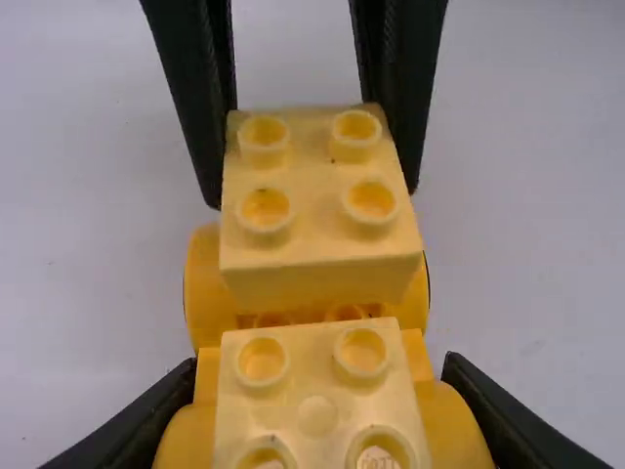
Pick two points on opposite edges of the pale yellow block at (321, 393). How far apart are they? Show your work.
Actual size ≈ 3.2 cm
Edges: (218, 393), (414, 393)
Size in pixels = 414 − 218 = 196 px
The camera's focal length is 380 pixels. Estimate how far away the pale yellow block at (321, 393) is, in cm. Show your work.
Distance = focal length × actual size / size in pixels = 380 × 3.2 / 196 = 6.2 cm
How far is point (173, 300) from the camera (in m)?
0.123
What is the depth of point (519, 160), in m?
0.160
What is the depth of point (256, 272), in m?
0.061
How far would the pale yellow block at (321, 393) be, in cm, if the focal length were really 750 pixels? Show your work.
Distance = focal length × actual size / size in pixels = 750 × 3.2 / 196 = 12.2 cm
